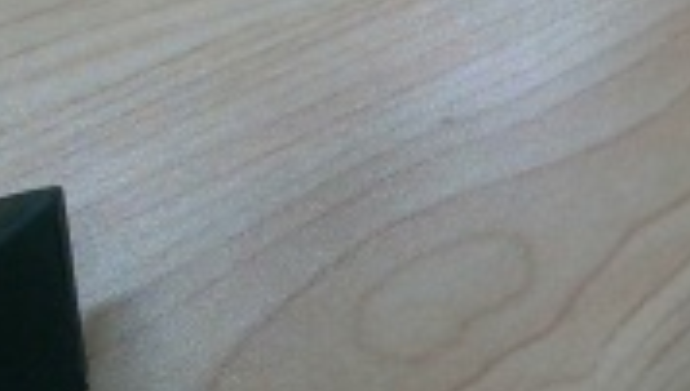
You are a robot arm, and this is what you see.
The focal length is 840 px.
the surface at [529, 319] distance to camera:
10.2 centimeters
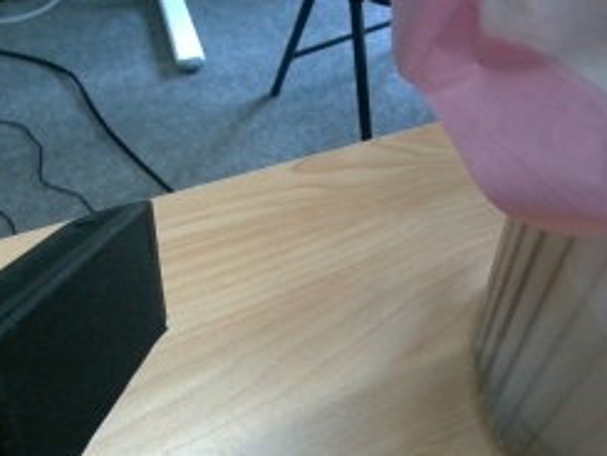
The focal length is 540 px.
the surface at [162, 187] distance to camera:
115.5 centimeters
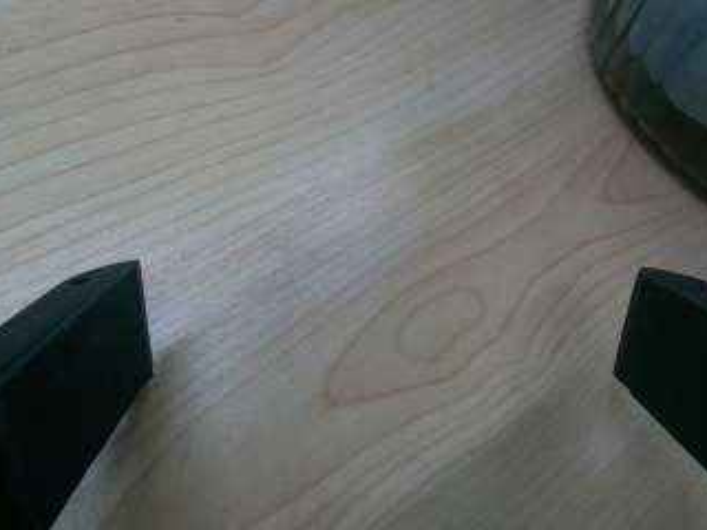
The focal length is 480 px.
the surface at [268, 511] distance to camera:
8.8 centimeters
